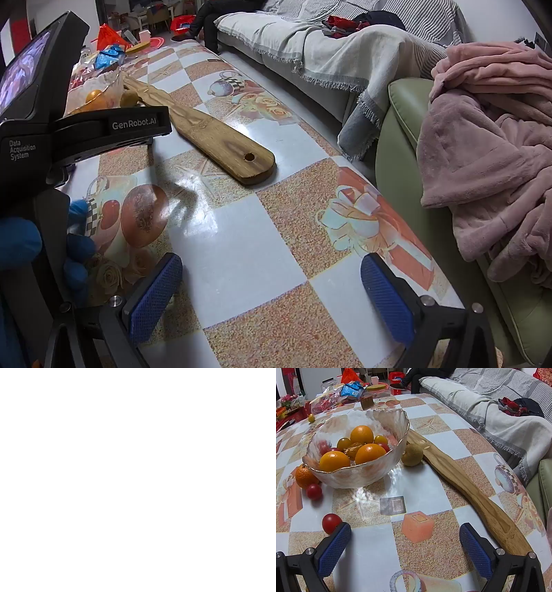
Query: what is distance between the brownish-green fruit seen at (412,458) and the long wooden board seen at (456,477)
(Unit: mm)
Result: about 55 millimeters
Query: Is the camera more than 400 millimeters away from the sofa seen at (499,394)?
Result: yes
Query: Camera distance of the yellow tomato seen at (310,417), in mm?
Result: about 253 millimeters
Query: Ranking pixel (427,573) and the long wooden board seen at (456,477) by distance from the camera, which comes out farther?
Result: the long wooden board seen at (456,477)
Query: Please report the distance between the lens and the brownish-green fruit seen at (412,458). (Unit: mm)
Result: about 150 millimeters
